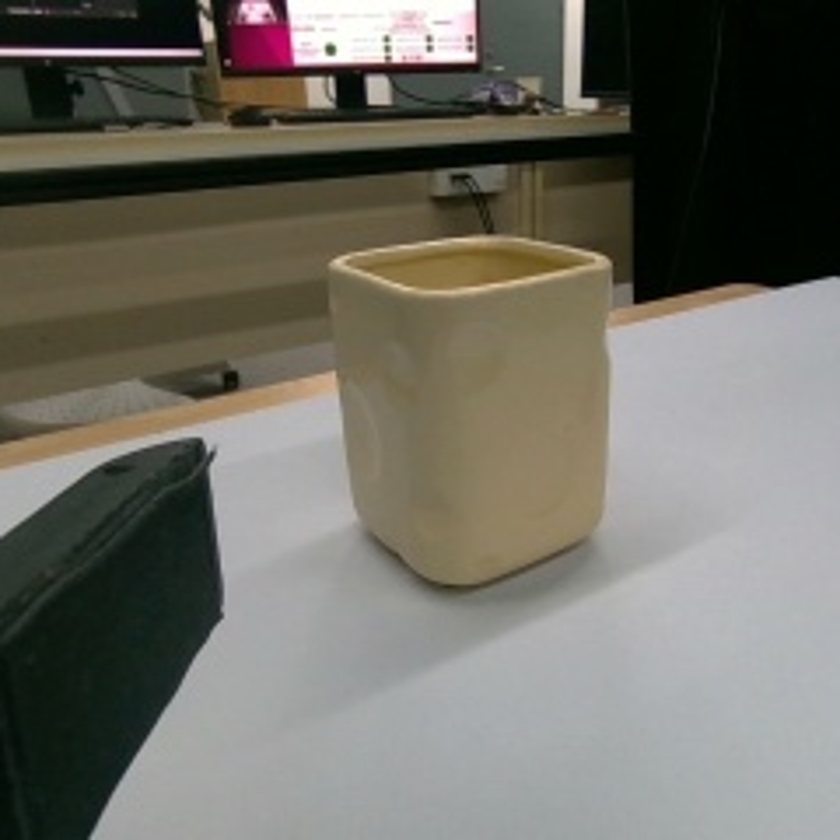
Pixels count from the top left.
Q1. The cup @ (474, 411): how wide? Use inches.
A1. Around 3.8 inches across.

Q2. Along whichever side is longest, how long is the cup @ (474, 411)? Use inches.
A2. Probably 5.5 inches.

Q3. What is the depth value of the cup @ (474, 411)? Use inches.
A3. About 9.4 inches from the camera.

